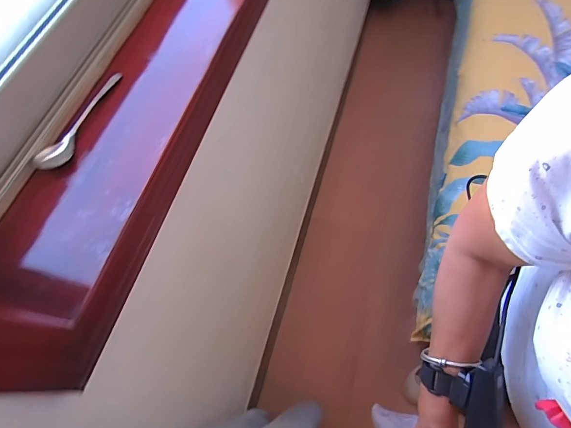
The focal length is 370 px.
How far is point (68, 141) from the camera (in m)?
0.44
